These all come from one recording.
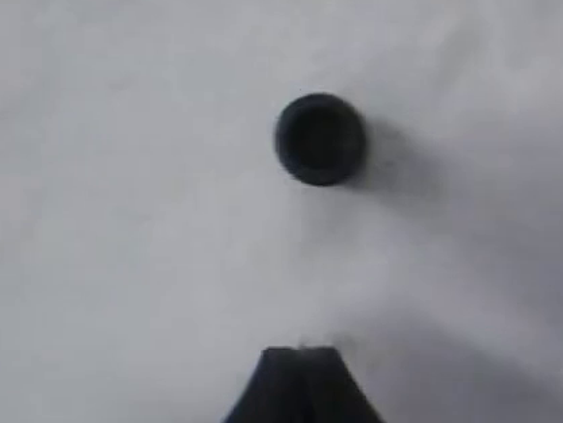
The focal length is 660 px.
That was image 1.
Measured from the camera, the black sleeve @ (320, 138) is 129 mm away.
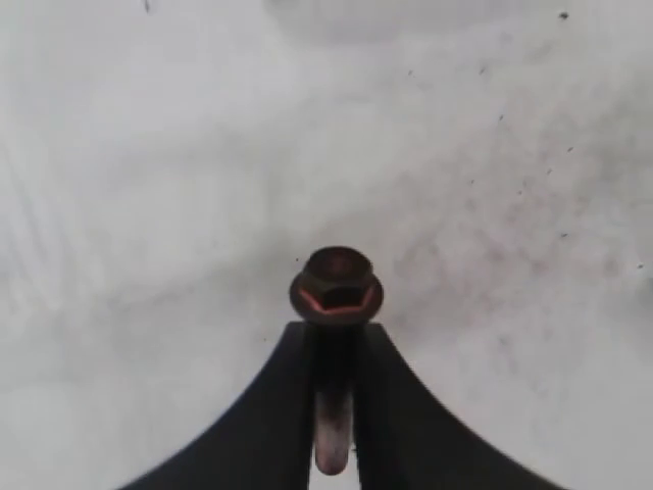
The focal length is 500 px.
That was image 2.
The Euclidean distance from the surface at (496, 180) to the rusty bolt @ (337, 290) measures 188 mm.
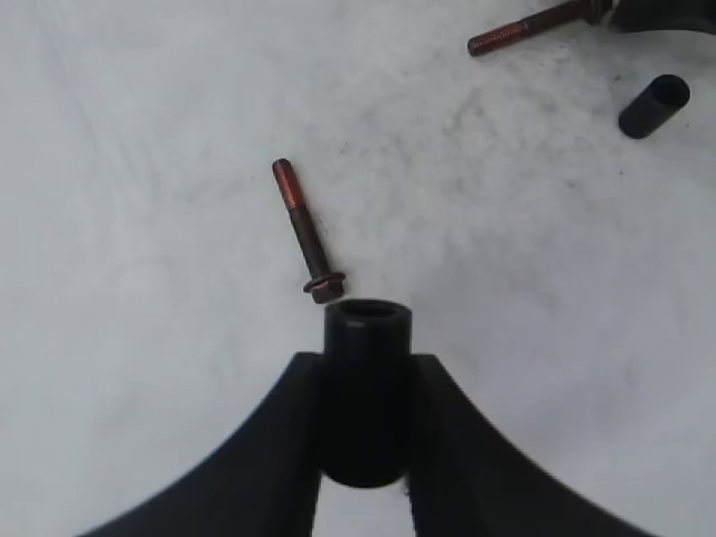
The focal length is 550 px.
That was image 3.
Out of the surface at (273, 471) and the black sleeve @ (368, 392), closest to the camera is the surface at (273, 471).
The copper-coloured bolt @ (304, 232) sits 261 mm from the camera.
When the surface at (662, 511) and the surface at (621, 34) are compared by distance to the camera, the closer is the surface at (662, 511).
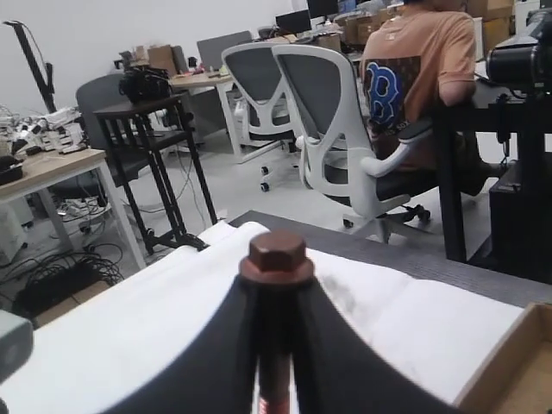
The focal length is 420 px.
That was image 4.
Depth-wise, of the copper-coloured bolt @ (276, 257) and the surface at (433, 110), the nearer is the copper-coloured bolt @ (276, 257).
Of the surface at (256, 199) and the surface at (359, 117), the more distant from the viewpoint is the surface at (256, 199).
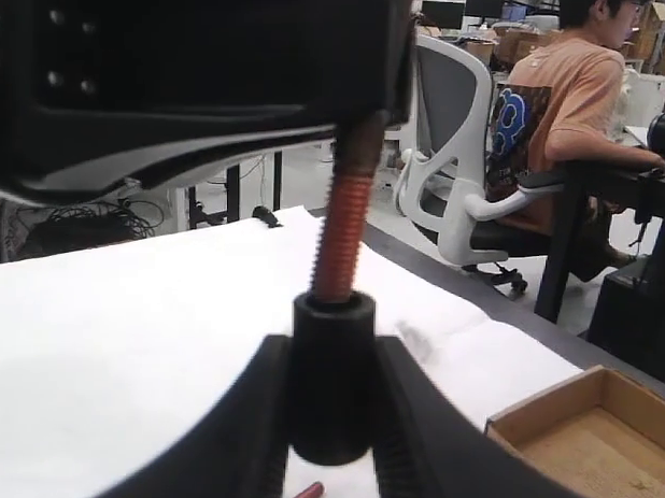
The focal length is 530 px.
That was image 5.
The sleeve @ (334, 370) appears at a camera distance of 104 mm.
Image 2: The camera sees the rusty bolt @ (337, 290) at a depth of 98 mm.
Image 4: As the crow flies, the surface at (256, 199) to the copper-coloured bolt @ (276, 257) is 2834 mm.
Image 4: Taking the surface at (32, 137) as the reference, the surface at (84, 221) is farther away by 1172 mm.
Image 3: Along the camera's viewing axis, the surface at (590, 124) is 280 mm out.
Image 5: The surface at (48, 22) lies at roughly 98 mm from the camera.
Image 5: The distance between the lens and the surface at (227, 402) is 88 mm.
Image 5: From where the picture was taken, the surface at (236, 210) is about 2515 mm away.
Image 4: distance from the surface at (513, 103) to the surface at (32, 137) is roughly 1838 mm
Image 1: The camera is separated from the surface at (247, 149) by 157 mm.
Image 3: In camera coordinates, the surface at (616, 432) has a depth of 249 mm.
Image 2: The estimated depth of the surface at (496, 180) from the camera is 262 mm.
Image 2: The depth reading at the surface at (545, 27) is 273 mm.
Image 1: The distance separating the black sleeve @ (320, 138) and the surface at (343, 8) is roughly 40 mm.
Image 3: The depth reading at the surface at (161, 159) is 278 mm.
